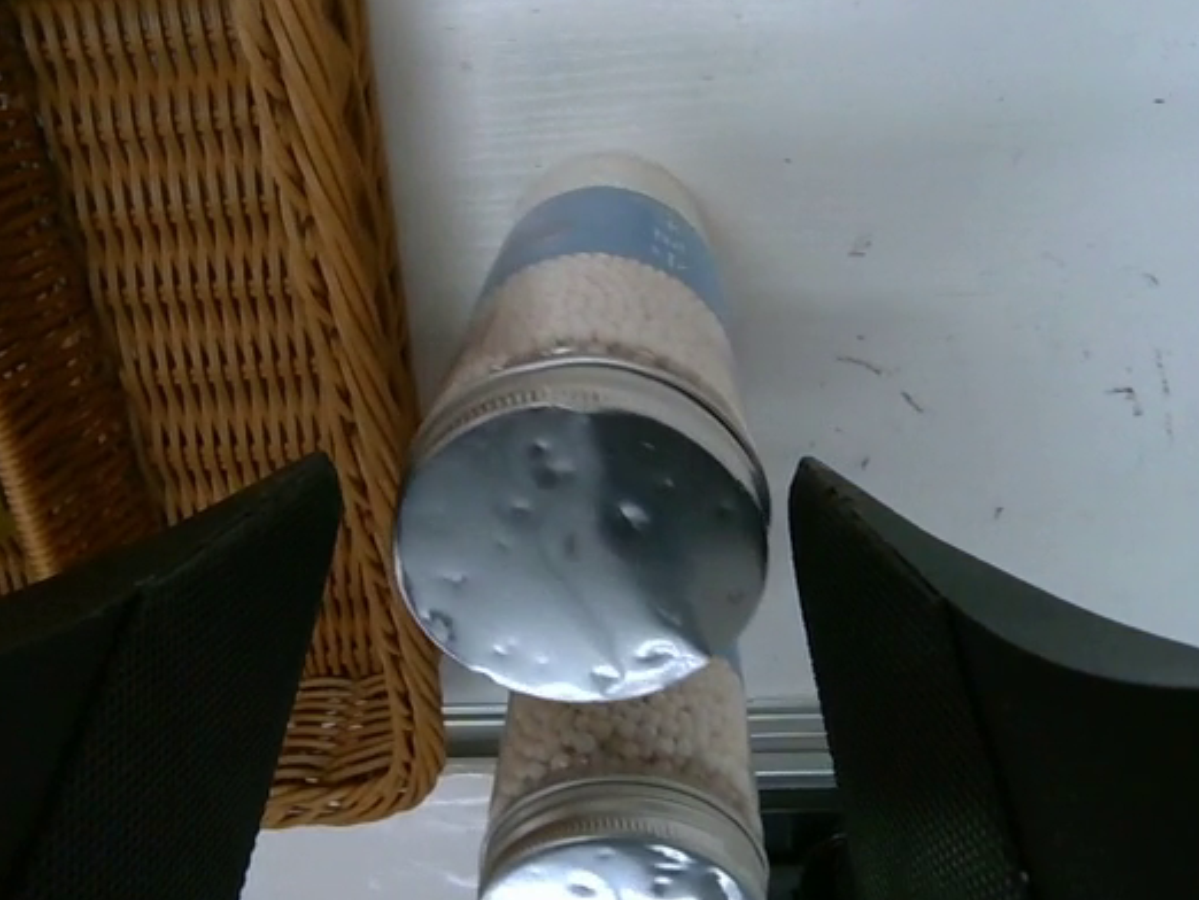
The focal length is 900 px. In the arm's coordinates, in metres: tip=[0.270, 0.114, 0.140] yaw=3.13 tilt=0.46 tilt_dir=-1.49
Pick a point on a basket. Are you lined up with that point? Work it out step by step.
Basket: at (122, 118)
Where the gripper would land: (562, 474)
Gap right in the picture ≈ -0.134 m
Gap up in the picture ≈ 0.037 m
Picture right, in the arm's axes = (cos(yaw), sin(yaw)) = (cos(3.13), sin(3.13)) = (-1.000, 0.012)
Picture up, in the arm's axes = (-sin(yaw), cos(yaw)) = (-0.012, -1.000)
Move = gap right * picture right + gap up * picture up = -0.134 * (-1.000, 0.012) + 0.037 * (-0.012, -1.000) = (0.134, -0.039) m
Target = tip + move = (0.270, 0.114) + (0.134, -0.039) = (0.404, 0.075) m
Length of the move = sqrt(0.134^2 + (-0.039)^2) = 0.140 m
Lined up (within 0.02 m)? 0.140 >= 0.02, so no
